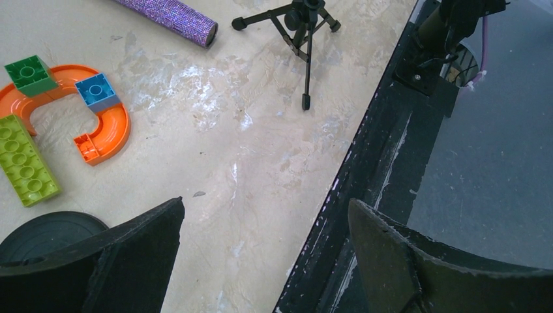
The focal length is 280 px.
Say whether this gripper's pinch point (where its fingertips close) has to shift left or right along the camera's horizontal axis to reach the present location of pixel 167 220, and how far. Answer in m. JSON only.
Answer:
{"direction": "left", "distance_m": 0.042}

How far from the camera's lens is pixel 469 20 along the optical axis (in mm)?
395

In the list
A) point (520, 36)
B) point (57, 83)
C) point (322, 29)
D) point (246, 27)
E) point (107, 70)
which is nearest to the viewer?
point (57, 83)

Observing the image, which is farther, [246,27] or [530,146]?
[530,146]

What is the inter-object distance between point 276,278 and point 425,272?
282mm

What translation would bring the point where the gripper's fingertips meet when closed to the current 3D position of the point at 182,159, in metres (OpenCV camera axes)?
(-0.113, -0.024, 0.195)

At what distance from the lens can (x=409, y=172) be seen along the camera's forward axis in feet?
1.30

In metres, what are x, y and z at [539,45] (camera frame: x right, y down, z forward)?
(0.499, -0.218, 0.536)

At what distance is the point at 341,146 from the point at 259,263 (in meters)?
0.19

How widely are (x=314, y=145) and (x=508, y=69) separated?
1.338ft

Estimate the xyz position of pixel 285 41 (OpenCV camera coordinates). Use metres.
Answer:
(0.006, -0.172, 0.408)

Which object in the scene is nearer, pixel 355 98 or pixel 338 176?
pixel 338 176

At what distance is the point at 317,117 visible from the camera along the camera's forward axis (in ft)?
1.31

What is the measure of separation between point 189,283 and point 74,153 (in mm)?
200

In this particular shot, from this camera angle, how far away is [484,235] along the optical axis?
39.3 centimetres

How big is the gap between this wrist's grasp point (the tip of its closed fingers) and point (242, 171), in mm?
211

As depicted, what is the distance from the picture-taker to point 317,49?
0.43 m

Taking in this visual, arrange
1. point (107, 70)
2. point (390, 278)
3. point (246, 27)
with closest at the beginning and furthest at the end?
point (390, 278)
point (107, 70)
point (246, 27)

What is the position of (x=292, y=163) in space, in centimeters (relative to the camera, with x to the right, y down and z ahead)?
(1.5, 0.7, 37.2)

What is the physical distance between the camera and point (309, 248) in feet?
1.12

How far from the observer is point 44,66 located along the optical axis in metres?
0.30

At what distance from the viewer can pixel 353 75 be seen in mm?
433

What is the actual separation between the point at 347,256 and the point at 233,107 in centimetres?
24.2

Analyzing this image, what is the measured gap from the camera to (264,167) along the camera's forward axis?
1.189ft

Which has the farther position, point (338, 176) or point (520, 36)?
point (520, 36)

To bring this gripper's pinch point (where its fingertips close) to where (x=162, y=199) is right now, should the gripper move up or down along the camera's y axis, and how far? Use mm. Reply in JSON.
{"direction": "down", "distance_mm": 24}

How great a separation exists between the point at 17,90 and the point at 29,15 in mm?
113
